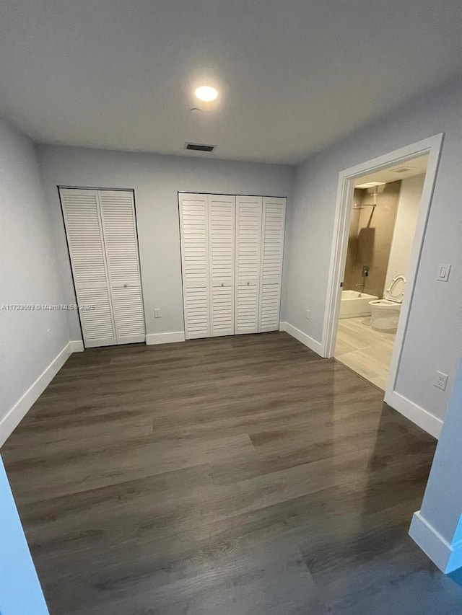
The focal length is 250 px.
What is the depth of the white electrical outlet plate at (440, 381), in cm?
182.5
